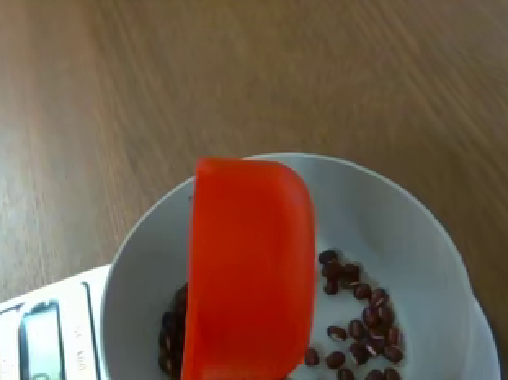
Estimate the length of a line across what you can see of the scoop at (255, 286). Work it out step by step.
Real size ≈ 2.4 cm
Edges: (189, 282), (315, 290)
Apparent size = √((315 - 189)² + (290 - 282)²) = 126 px
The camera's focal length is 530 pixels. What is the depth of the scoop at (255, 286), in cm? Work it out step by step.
Distance = focal length × real size / apparent size = 530 × 2.4 / 126 = 10.1 cm
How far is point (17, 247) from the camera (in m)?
0.31
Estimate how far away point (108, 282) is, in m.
0.19
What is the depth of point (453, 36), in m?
0.33
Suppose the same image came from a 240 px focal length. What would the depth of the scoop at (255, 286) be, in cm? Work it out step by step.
Distance = focal length × real size / apparent size = 240 × 2.4 / 126 = 4.6 cm
